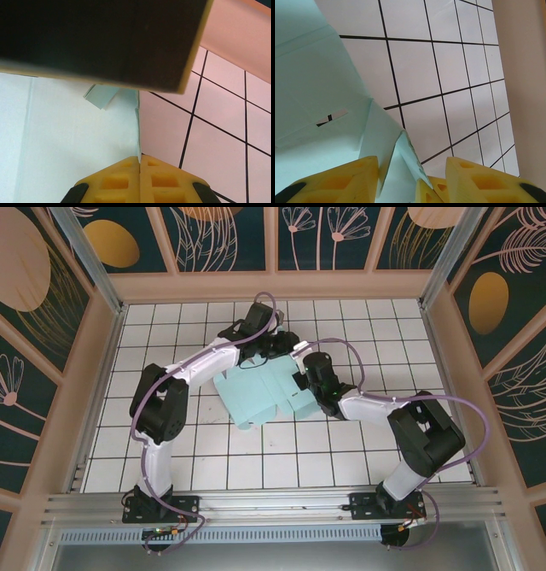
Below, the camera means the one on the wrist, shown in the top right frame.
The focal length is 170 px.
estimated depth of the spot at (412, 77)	281 millimeters
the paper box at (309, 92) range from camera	167 millimeters
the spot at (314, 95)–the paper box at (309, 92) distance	5 millimeters
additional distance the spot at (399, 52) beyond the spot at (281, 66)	111 millimeters
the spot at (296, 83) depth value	161 millimeters
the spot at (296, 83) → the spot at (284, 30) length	52 millimeters
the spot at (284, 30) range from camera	164 millimeters
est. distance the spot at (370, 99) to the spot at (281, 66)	95 millimeters
